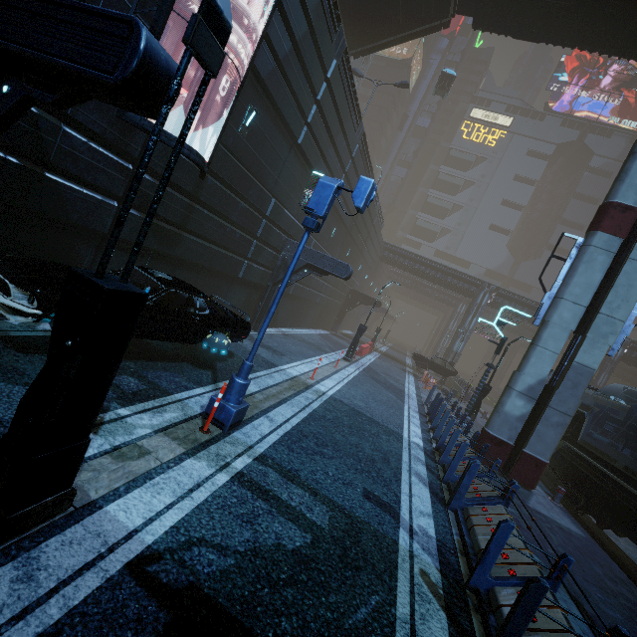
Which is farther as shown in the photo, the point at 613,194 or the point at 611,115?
the point at 611,115

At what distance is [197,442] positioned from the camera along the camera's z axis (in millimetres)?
5438

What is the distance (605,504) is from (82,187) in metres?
16.7

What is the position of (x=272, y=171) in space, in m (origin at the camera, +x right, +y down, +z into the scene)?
(-1.83, -5.79, 12.57)

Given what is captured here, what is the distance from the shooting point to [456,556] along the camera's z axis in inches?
223

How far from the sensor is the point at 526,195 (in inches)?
2803

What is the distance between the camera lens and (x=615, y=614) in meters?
6.17

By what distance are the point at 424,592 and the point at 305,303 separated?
63.6ft

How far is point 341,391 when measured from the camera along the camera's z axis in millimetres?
12688

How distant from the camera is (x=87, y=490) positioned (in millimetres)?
3682

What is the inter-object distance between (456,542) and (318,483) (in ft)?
9.40

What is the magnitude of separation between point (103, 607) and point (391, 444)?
316 inches

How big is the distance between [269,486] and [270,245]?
11.3 meters

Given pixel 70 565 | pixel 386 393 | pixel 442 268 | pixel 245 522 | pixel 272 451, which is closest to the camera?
pixel 70 565

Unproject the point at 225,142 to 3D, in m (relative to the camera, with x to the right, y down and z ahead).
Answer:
(-2.86, -5.40, 9.79)

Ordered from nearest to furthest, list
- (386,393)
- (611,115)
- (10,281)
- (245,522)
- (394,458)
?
(245,522) → (10,281) → (394,458) → (386,393) → (611,115)

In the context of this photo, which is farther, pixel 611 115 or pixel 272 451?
pixel 611 115

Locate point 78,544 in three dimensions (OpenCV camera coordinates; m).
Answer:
(-2.35, 2.21, 3.11)

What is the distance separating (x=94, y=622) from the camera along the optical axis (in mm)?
2609

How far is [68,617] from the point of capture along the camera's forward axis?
8.42 feet

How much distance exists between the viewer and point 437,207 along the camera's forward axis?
7675cm

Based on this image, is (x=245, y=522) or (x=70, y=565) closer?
(x=70, y=565)

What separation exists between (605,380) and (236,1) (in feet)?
139
